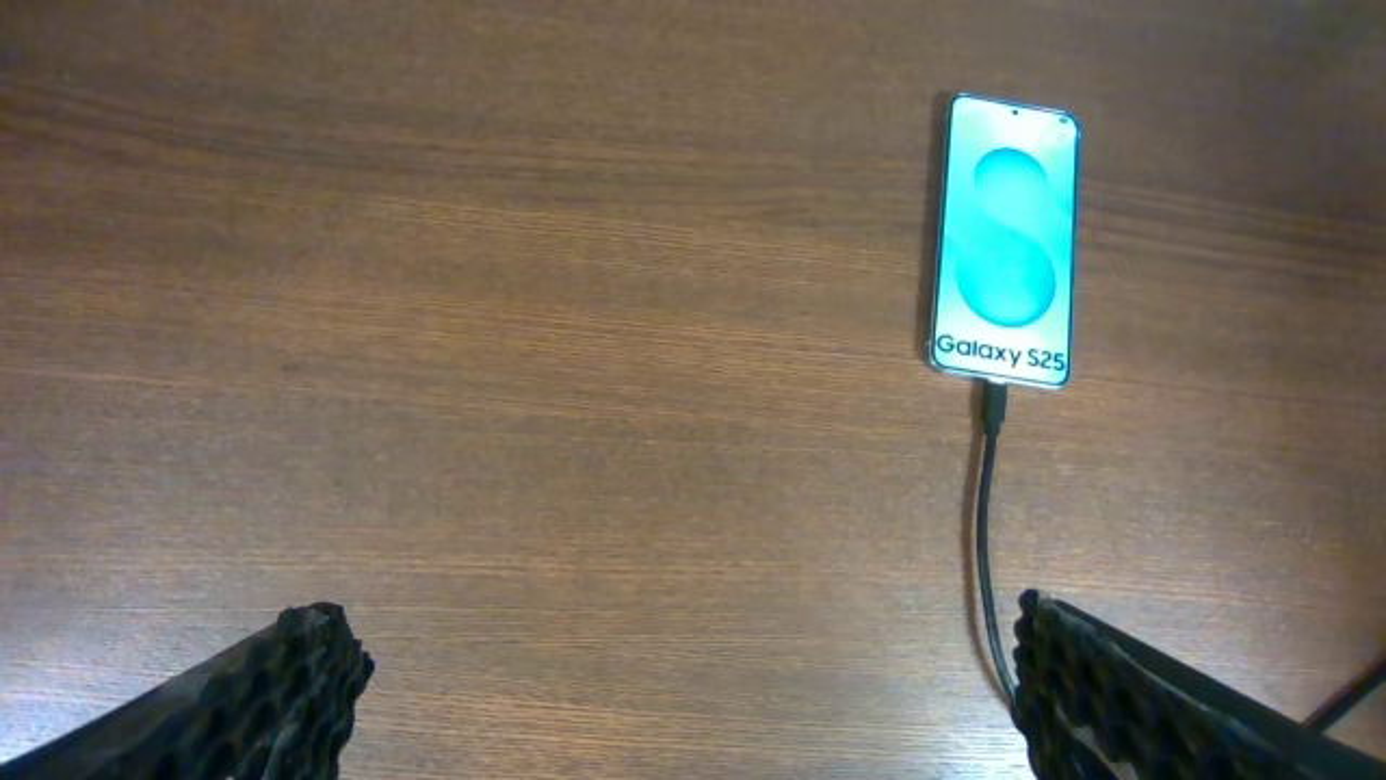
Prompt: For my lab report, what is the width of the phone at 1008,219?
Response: approx. 0.068 metres

